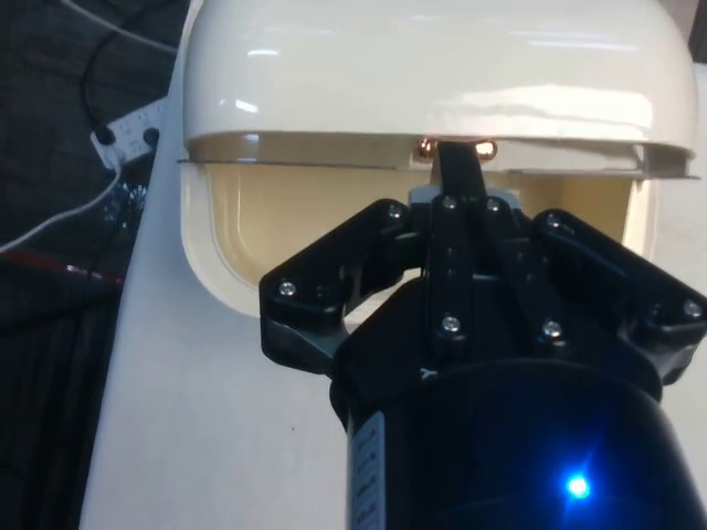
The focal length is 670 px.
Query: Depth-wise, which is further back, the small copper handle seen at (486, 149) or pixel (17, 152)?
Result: Pixel (17, 152)
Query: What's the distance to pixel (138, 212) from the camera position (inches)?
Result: 56 inches
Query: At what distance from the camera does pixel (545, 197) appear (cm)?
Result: 63 centimeters
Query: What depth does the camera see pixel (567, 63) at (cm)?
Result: 36 centimeters
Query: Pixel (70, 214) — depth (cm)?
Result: 141 centimeters
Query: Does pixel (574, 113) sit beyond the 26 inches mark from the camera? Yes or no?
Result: No
